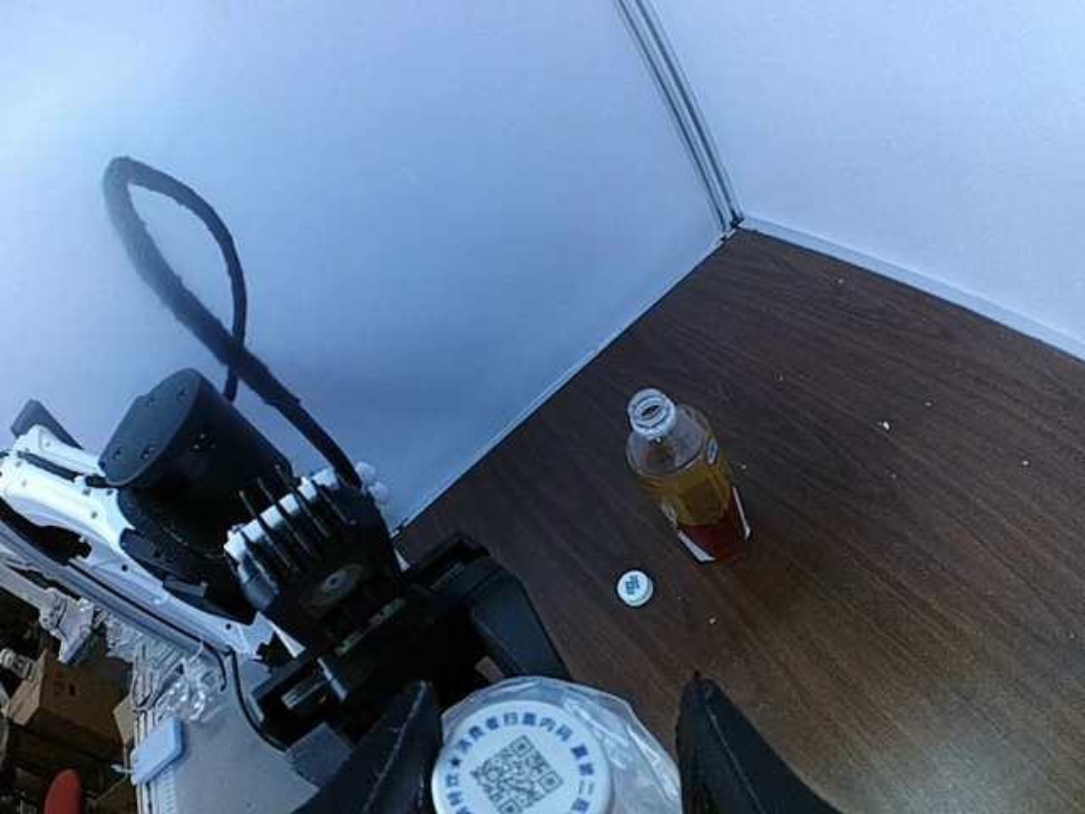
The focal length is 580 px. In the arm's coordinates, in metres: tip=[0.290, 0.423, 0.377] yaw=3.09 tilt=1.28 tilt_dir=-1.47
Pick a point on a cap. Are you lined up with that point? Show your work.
Cap: pixel (519, 767)
Spot straight below the gripper: (560, 711)
Error right in the image ≈ -0.001 m
Error up in the image ≈ -0.012 m
Image right, in the arm's axes = (cos(yaw), sin(yaw)) = (cos(3.09), sin(3.09)) = (-0.999, 0.052)
Image up, in the arm's axes = (-sin(yaw), cos(yaw)) = (-0.052, -0.999)
Move = error right · image right + error up · image up = -0.001 · (-0.999, 0.052) + (-0.012) · (-0.052, -0.999) = (0.002, 0.012) m
New position = tip + move = (0.290, 0.423) + (0.002, 0.012) = (0.292, 0.435) m
Distance to move = √(0.002² + 0.012²) = 0.012 m
Lined up (within 0.02 m)? 0.012 < 0.02, so yes
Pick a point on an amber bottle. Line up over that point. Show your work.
Amber bottle: pixel (685, 484)
Spot straight below the gripper: (560, 711)
Error right in the image ≈ -0.015 m (as if seen from straight overhead; perspective puts the point's pixel right of the landing spot)
Error up in the image ≈ 0.221 m
Image right, in the arm's axes = (cos(yaw), sin(yaw)) = (cos(3.09), sin(3.09)) = (-0.999, 0.052)
Image up, in the arm's axes = (-sin(yaw), cos(yaw)) = (-0.052, -0.999)
Move = error right · image right + error up · image up = -0.015 · (-0.999, 0.052) + 0.221 · (-0.052, -0.999) = (0.003, -0.222) m
New position = tip + move = (0.290, 0.423) + (0.003, -0.222) = (0.293, 0.201) m
Distance to move = √(0.003² + (-0.222)²) = 0.222 m
Lined up to begin with (within 0.02 m)? 0.222 ≥ 0.02, so no
